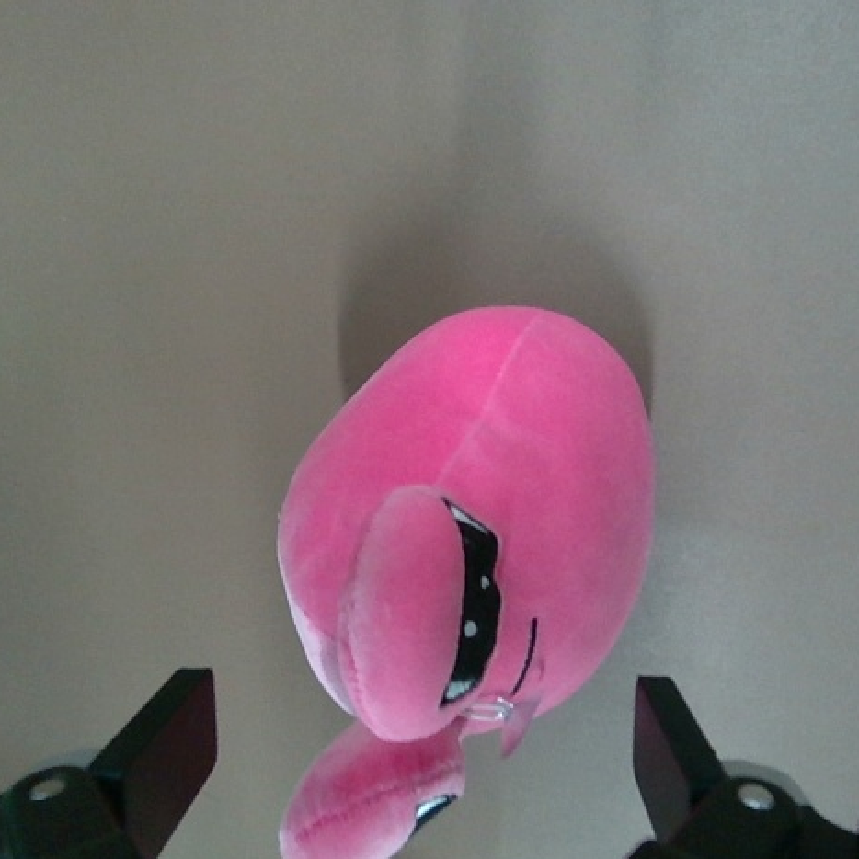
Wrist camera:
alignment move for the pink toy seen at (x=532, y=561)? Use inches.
right 1.2 and up 0.8
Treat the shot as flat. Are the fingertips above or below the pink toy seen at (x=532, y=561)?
below
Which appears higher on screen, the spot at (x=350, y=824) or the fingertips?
the fingertips
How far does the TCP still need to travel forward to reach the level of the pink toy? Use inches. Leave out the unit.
2.5
